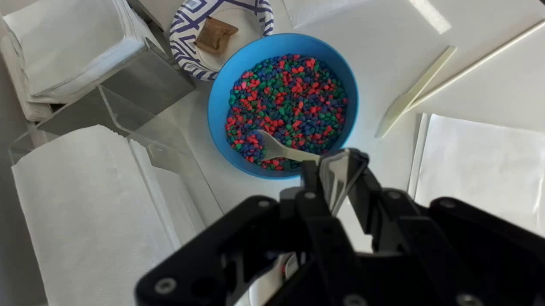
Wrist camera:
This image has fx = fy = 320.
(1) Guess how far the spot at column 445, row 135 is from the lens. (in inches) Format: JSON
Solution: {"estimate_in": 14.9}
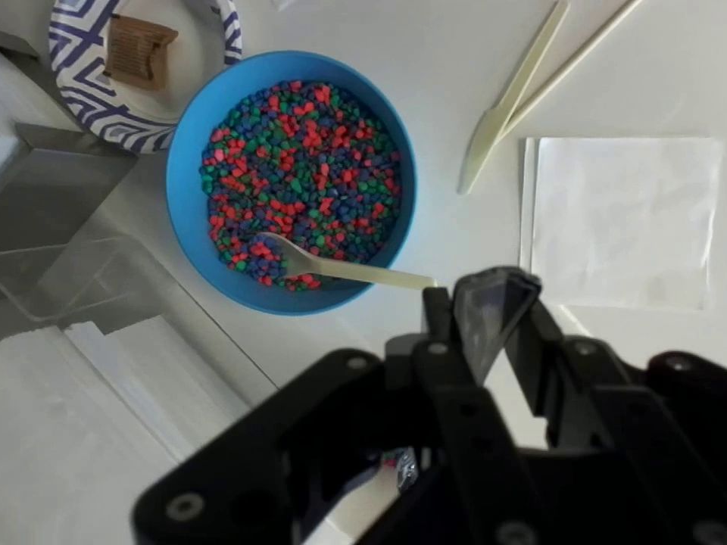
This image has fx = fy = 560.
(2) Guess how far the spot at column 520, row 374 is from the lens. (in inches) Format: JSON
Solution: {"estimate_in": 6.1}
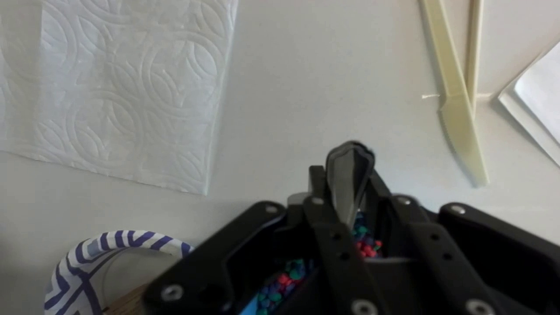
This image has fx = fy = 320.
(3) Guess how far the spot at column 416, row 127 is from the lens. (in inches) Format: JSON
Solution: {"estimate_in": 8.5}
